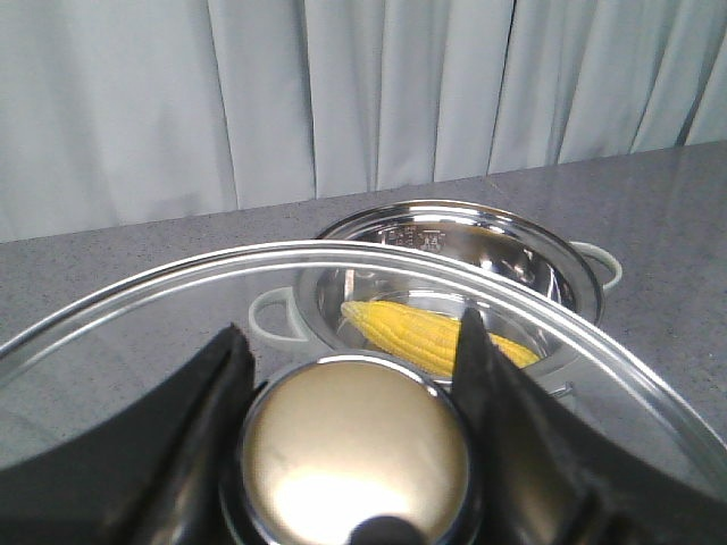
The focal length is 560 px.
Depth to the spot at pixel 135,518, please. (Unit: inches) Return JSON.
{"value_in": 2.6}

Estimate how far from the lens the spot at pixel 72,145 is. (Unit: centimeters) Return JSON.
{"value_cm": 69.2}

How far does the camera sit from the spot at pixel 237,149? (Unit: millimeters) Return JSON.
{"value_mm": 747}

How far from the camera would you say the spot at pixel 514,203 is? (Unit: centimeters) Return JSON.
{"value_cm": 81.5}

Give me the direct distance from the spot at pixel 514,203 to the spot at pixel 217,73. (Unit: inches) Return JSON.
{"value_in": 17.5}

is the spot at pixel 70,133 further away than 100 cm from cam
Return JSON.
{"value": false}

